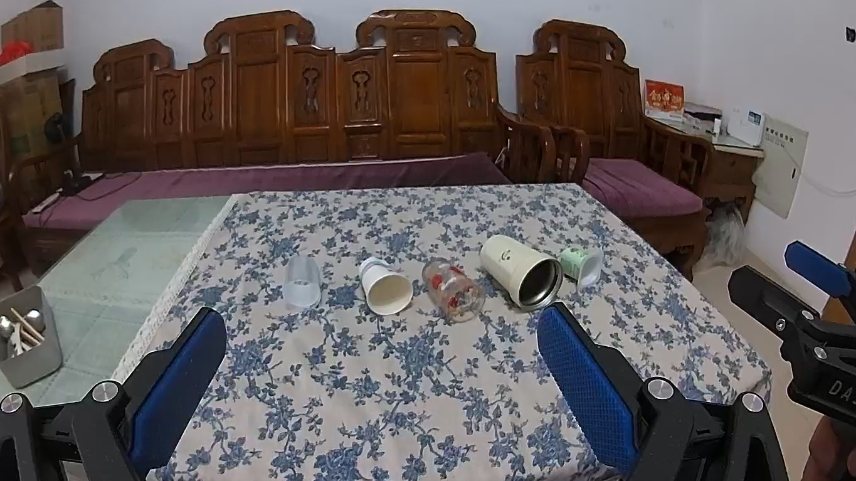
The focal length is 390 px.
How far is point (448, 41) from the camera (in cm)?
160.4
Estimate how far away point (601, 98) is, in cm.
161.5
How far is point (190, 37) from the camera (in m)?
1.569
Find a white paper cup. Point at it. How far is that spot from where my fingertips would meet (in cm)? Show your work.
Where the fingertips would meet: pixel (381, 300), depth ≈ 13.1 cm
White paper cup: pixel (387, 290), depth ≈ 56.5 cm
Forward = object depth - fingertip depth = 56.5 - 13.1 = 43.4 cm
Right of the fingertips ≈ 0.8 cm
Down from the fingertips ≈ 9.9 cm
Distance = √(forward² + right² + down²) = √(43.4² + 0.8² + 9.9²) = 44.5 cm
